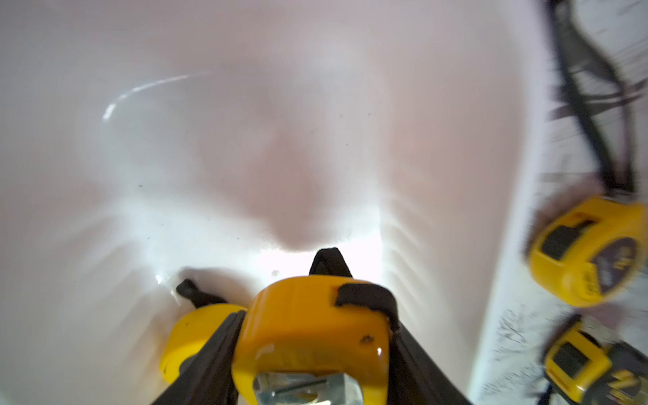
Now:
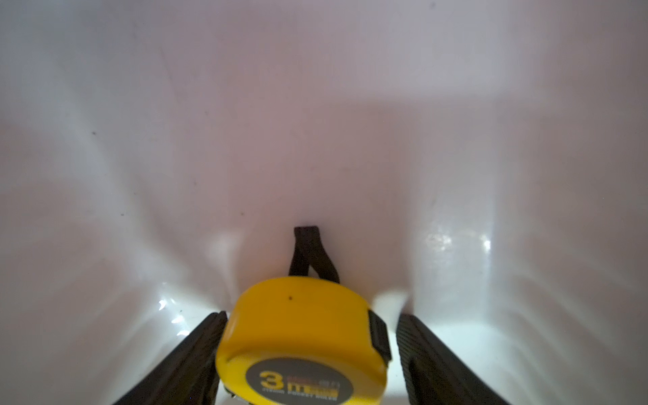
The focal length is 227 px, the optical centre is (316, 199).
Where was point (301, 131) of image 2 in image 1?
[312, 176]
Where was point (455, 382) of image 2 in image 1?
on the gripper
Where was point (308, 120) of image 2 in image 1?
[317, 171]
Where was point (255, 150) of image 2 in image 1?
[283, 185]
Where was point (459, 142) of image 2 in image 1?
[396, 186]
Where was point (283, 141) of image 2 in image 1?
[301, 181]
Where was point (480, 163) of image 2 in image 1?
[406, 197]
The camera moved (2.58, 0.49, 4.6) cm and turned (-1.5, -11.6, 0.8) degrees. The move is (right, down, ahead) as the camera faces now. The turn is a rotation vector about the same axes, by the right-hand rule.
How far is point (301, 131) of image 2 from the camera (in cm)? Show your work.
Match in image 1: (312, 176)
Lens distortion: small
With the camera's turn undone = (312, 176) rotated by (1.5, 11.6, -0.8) degrees = (358, 169)
Disparity in x = 358 − 301 = 57 px
Pixels from centre = 358 − 316 = 42 px
Depth = (focal length × move right − pixels from centre × move ahead) ÷ disparity = (227 × 2.58 − 42 × 4.6) ÷ 57 = (585.66 − 193.2) ÷ 57 = 392.46 ÷ 57 = 6.9 cm
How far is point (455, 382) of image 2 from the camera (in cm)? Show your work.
Match in image 1: it moves with the camera, so can't triangulate
Depth ≈ 6.5 cm
